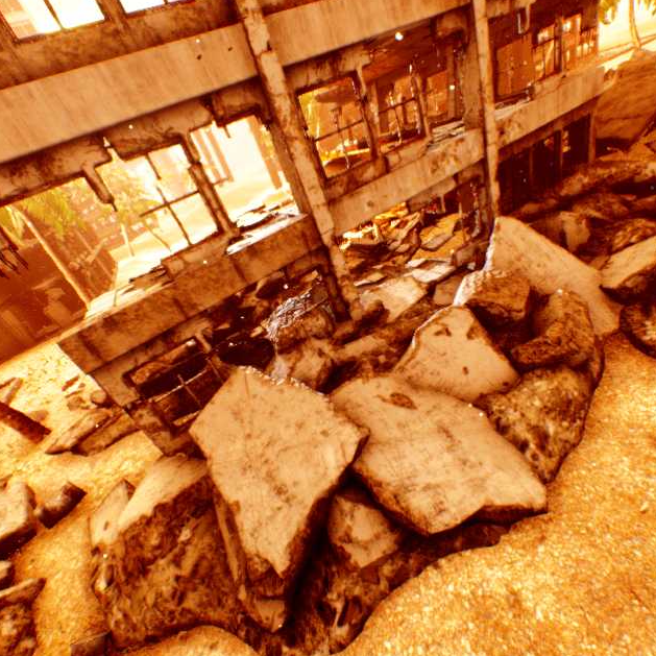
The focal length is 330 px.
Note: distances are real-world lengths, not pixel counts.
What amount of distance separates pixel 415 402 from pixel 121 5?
7424 mm

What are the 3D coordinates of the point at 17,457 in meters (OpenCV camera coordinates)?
(-10.17, 4.23, 10.94)

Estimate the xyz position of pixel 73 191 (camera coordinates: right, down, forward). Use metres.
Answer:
(-34.60, -18.56, 45.40)

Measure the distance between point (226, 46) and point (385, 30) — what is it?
3.09 metres

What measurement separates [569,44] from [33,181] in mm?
61417

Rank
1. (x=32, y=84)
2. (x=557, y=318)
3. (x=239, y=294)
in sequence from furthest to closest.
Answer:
(x=239, y=294)
(x=557, y=318)
(x=32, y=84)

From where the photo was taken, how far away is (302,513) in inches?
177

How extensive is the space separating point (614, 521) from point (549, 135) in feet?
32.3

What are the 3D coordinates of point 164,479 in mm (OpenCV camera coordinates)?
(-3210, 2966, 6552)

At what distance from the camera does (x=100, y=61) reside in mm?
4570

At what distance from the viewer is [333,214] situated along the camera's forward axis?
6.81 m

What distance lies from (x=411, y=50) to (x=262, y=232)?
1158cm

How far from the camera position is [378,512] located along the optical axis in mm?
4772

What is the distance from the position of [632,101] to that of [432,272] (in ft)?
34.4

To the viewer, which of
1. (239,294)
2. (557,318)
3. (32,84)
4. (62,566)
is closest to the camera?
(32,84)

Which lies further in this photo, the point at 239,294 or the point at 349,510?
the point at 239,294

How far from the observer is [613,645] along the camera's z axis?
11.2ft

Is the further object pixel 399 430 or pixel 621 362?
pixel 621 362

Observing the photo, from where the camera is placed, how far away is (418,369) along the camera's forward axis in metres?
6.54

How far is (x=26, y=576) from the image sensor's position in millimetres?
6762

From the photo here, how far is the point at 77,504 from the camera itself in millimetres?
7784

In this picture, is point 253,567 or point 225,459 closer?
point 253,567

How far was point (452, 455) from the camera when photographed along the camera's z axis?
520 centimetres
